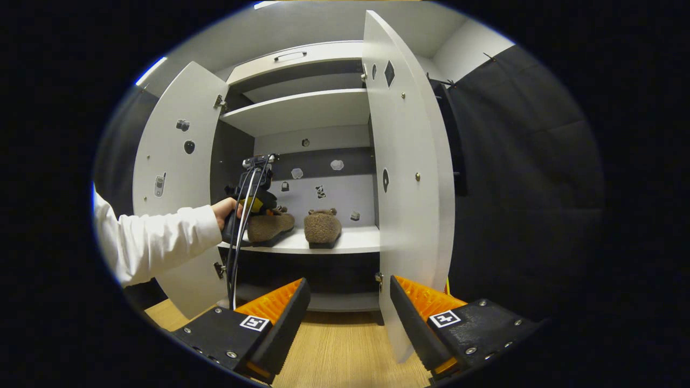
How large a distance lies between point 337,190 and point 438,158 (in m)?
0.556

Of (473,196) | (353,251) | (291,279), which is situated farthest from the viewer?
(473,196)

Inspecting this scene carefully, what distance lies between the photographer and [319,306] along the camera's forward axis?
0.362 m

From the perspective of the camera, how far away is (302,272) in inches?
22.32

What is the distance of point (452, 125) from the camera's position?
28.65 inches

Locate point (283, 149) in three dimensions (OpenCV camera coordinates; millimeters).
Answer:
(-261, -234, 658)

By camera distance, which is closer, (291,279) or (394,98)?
(394,98)

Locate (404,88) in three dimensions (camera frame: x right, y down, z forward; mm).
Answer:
(64, -138, 146)

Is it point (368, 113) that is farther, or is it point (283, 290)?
point (368, 113)

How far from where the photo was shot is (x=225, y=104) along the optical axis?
0.376m

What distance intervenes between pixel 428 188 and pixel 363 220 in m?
0.541

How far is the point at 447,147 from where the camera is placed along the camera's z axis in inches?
4.48

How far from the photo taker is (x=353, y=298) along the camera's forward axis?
0.405 m

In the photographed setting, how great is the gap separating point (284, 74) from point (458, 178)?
2.998ft

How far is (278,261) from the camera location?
62.0 centimetres

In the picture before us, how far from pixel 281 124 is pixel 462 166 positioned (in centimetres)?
84.9

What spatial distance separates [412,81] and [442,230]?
0.516 feet

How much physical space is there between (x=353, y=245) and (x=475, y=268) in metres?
0.784

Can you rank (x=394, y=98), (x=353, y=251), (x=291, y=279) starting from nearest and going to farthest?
(x=394, y=98), (x=353, y=251), (x=291, y=279)

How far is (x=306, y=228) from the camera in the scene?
15.03 inches

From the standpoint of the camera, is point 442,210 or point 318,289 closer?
point 442,210

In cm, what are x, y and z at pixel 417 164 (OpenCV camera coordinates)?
(6.8, -3.7, 15.1)

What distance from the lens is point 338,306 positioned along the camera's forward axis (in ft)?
1.198
